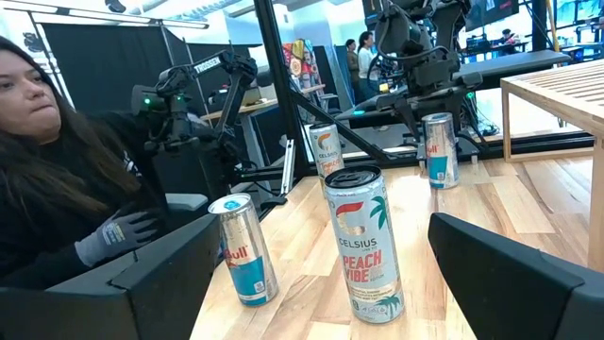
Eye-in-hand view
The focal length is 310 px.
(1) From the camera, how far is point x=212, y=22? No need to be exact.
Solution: 4.76 m
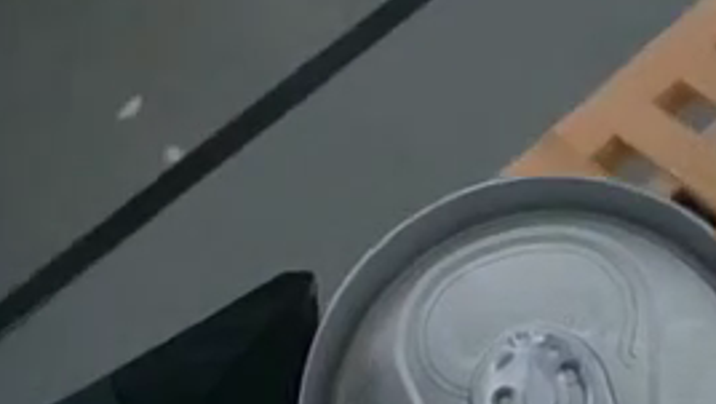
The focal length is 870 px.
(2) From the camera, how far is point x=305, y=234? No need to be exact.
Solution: 1.52 m
